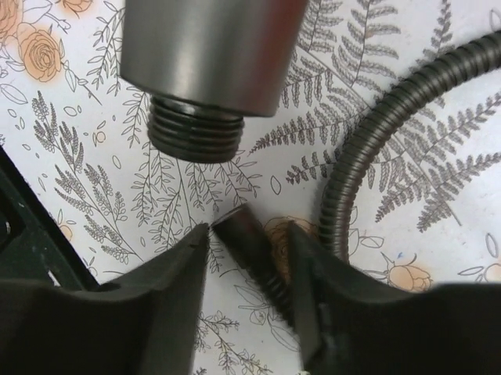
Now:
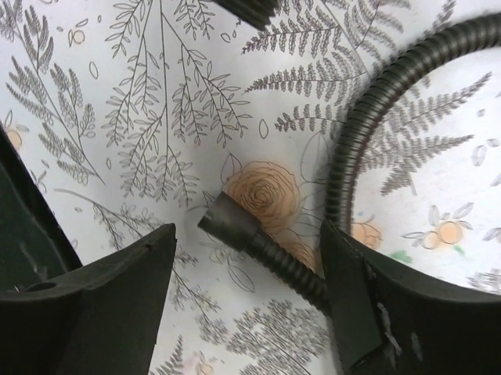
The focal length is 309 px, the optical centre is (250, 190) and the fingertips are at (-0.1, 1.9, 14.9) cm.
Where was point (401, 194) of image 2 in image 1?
[443, 227]
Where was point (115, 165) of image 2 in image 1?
[148, 242]
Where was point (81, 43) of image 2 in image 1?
[103, 141]
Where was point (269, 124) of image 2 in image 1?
[280, 179]
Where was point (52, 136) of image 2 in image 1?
[94, 225]
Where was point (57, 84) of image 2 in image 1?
[91, 180]
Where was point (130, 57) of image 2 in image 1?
[143, 144]
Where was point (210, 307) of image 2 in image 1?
[261, 371]
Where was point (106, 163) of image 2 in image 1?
[140, 242]
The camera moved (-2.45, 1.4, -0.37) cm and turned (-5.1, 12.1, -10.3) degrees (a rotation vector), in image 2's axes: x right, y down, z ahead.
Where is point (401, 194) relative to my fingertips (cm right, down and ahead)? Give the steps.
In image 1: (443, 227)
Lens distortion: small
Corrected for the turn = (443, 227) rotated by (5.1, -12.1, 10.3) degrees = (355, 222)
Shift in x = 355 − 401 = -46 px
Pixels from centre = 355 − 250 = 105 px
Depth = (focal length × move right − pixels from centre × move ahead) / shift = (309 × (-2.45) − 105 × (-0.37)) / (-46) = (-757.05 − (-38.85)) / (-46) = -718.2 / (-46) = 15.6 cm
Right of the camera = (x − centre x) × depth / focal length = (401 − 250) × 15.6 / 309 = 7.6 cm
Down from the camera = (y − centre y) × depth / focal length = (194 − 190) × 15.6 / 309 = 0.2 cm
Offset = (right, down, depth) − fingertips = (7.6, 0.2, 15.6) − (-0.1, 1.9, 14.9) = (7.7, -1.7, 0.7) cm
Is that point where the fingertips would close? no
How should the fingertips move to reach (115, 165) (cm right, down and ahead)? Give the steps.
In image 1: (148, 242)
Lens distortion: small
Corrected for the turn = (148, 242) rotated by (5.1, -12.1, 10.3) degrees = (64, 191)
Shift in x = 64 − 115 = -51 px
Pixels from centre = 64 − 250 = -186 px
Depth = (focal length × move right − pixels from centre × move ahead) / shift = (309 × (-2.45) − (-186) × (-0.37)) / (-51) = (-757.05 − 68.82) / (-51) = -825.87 / (-51) = 16.2 cm
Right of the camera ≈ -7.2 cm
Down from the camera ≈ -1.4 cm
Offset = (right, down, depth) − fingertips = (-7.2, -1.4, 16.2) − (-0.1, 1.9, 14.9) = (-7.1, -3.3, 1.3) cm
Is that point where the fingertips would close? no
